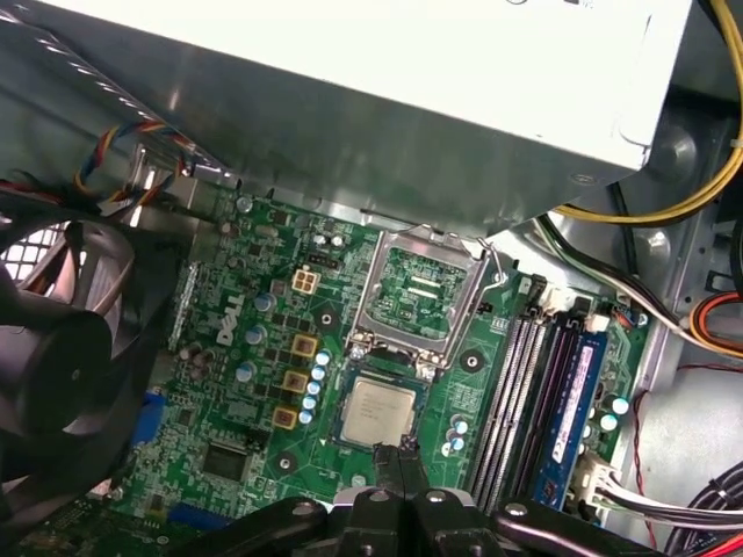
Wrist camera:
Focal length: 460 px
Question: Tell me how wide the cpu is.
Answer: ~33 mm

Question: what depth is the cpu at
Answer: ~222 mm

Question: Of the green motherboard and the black fan, which has the smaller depth?
Answer: The black fan

Question: What depth does the camera see the grey power supply box at?
Answer: ~87 mm

